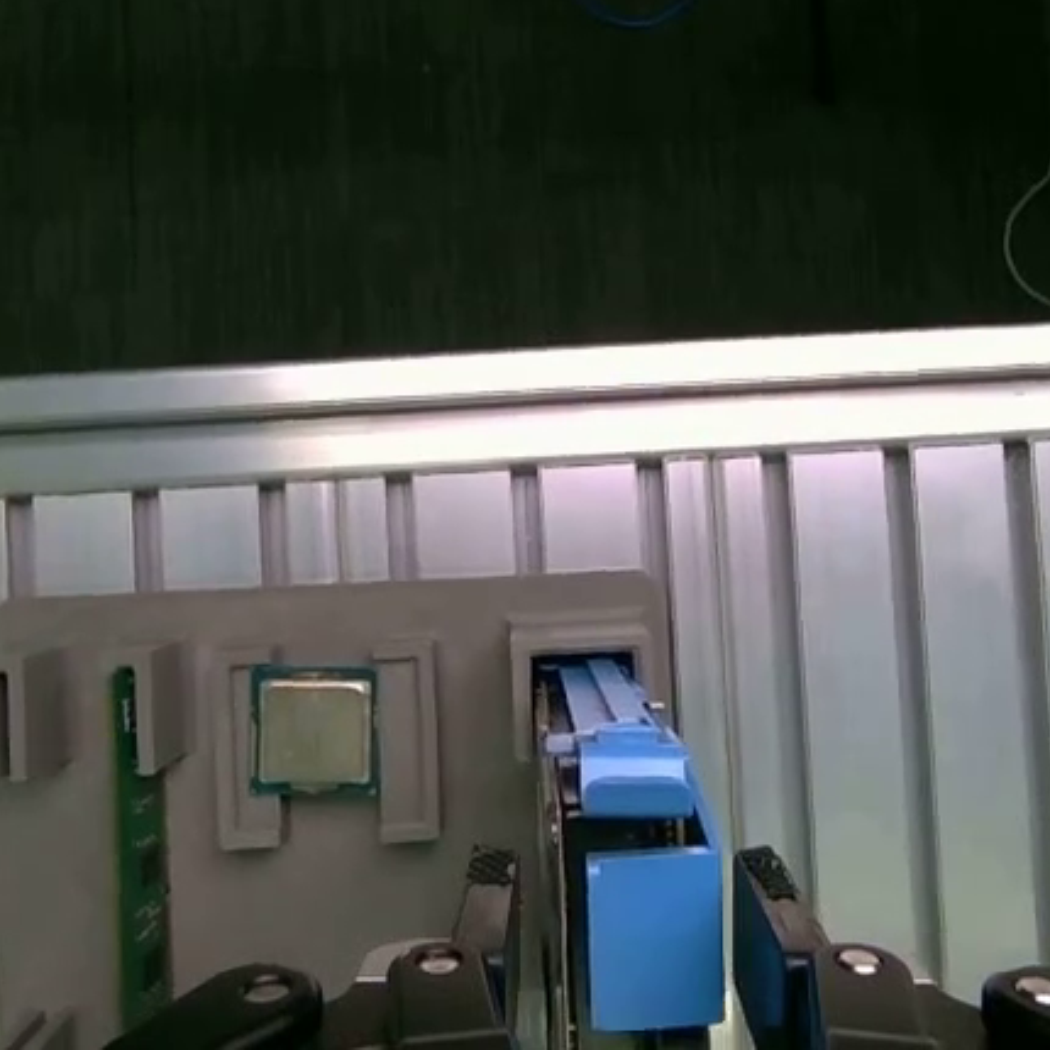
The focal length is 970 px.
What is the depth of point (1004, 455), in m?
0.310
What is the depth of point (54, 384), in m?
0.299
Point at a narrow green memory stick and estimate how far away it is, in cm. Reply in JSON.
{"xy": [140, 794], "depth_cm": 27.3}
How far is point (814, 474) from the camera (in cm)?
30.7
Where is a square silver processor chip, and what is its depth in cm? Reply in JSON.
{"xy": [313, 719], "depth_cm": 27.9}
